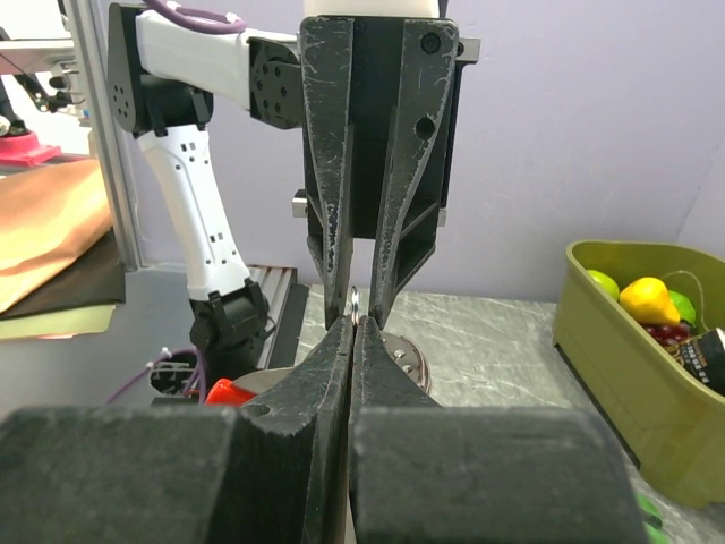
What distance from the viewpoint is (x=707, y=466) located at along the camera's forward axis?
468 mm

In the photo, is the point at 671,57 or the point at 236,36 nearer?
the point at 236,36

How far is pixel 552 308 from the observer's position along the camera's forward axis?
33.53 inches

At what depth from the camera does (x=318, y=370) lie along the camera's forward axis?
0.096 metres

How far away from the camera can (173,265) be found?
2.764 feet

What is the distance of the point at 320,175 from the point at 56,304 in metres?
0.720

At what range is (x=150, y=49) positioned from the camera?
0.413 m

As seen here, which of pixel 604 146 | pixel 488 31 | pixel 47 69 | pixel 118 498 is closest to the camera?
pixel 118 498

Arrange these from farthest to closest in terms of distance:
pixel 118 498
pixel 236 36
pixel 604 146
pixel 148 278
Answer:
pixel 148 278 → pixel 604 146 → pixel 236 36 → pixel 118 498

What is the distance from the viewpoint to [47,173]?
35.04 inches

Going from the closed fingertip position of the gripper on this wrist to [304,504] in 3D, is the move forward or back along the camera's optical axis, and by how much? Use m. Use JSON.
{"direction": "back", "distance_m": 0.091}

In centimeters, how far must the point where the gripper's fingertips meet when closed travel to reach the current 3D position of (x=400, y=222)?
4.6

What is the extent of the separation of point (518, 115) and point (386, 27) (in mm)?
621

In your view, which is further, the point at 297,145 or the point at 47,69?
the point at 47,69

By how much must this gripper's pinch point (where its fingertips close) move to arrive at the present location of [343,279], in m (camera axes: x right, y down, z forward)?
(-0.005, -0.015, 0.023)

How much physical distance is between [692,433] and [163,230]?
840 millimetres

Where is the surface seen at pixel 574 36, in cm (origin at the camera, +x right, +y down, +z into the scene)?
(31.1, -35.5, 67.3)

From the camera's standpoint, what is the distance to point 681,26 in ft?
2.188

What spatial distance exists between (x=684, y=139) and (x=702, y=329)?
321mm

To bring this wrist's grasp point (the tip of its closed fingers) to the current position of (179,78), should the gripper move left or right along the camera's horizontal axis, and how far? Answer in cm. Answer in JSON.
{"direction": "left", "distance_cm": 17.1}

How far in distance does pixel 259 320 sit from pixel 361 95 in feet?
1.385

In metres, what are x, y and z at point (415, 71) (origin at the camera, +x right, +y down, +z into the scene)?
(0.017, -0.078, 0.175)

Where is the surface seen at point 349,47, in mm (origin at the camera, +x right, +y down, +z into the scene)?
(-9, -88, 176)

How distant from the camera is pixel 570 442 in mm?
32

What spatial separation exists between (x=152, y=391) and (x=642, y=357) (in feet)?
2.008

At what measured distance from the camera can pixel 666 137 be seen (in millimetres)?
750

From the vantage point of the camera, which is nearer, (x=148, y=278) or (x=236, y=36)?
(x=236, y=36)
